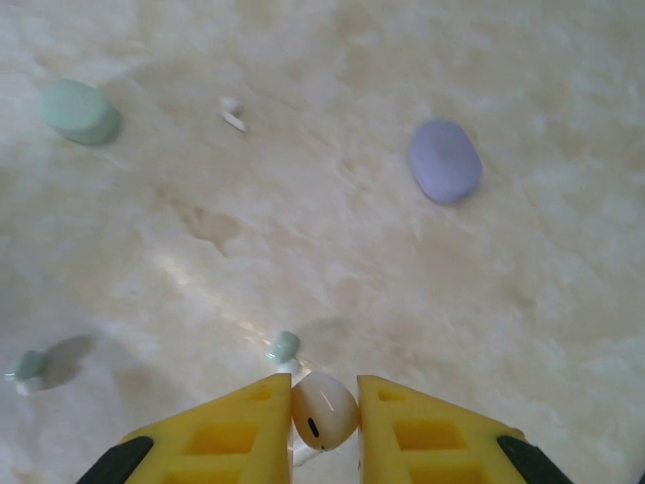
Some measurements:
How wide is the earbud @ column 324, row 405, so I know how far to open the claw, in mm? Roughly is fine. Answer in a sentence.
The width across the earbud @ column 324, row 405 works out to 14 millimetres.
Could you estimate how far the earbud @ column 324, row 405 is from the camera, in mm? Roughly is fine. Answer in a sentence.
The picture puts the earbud @ column 324, row 405 at a depth of 83 millimetres.
